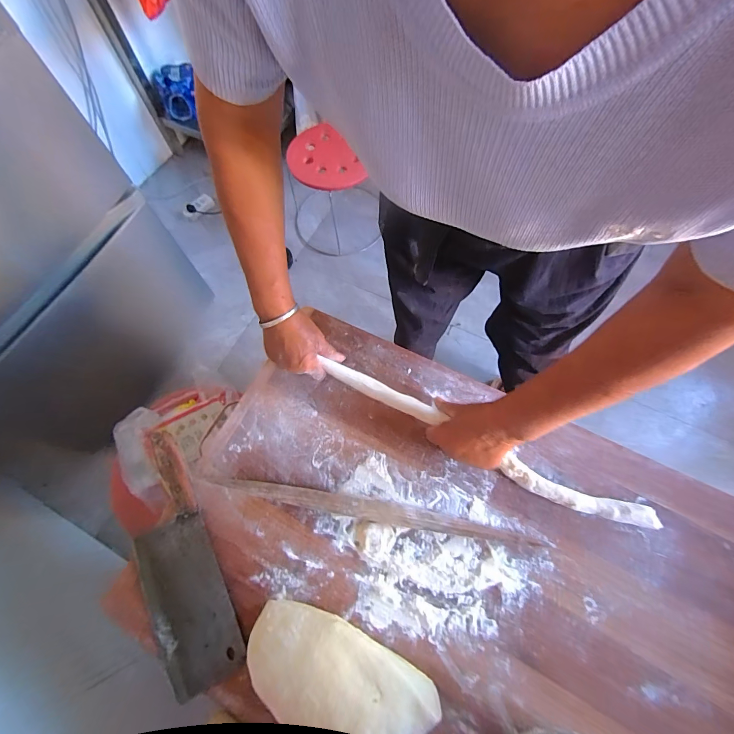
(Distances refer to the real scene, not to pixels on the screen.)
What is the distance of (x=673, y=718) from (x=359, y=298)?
1.167 m

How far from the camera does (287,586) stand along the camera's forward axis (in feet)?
1.441

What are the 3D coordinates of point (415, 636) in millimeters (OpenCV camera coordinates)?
(56, 311, 414)

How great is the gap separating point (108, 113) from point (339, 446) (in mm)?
1518

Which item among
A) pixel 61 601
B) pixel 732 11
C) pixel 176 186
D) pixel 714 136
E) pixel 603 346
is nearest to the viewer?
pixel 732 11

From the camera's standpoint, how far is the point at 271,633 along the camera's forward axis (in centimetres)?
39.0

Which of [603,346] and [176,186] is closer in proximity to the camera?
[603,346]

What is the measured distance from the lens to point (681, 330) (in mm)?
276

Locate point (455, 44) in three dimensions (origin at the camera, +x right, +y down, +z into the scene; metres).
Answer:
(0.044, -0.161, 0.179)

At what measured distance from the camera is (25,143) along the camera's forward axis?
2.326ft

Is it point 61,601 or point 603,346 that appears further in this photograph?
point 61,601

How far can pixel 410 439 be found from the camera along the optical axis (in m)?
0.498

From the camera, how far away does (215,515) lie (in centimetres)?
47.0

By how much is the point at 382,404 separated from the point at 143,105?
1.609 meters

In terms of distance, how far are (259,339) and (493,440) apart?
1.002 metres

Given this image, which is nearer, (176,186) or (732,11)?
(732,11)

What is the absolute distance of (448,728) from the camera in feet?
1.256

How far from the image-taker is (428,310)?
2.137 feet

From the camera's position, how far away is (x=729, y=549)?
43.1cm

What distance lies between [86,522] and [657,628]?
1265mm

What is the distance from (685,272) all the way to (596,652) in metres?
0.410

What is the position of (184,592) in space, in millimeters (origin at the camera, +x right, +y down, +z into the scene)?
(-223, 275, 437)

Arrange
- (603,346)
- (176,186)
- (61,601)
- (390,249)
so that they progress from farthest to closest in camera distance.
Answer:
(176,186), (61,601), (390,249), (603,346)
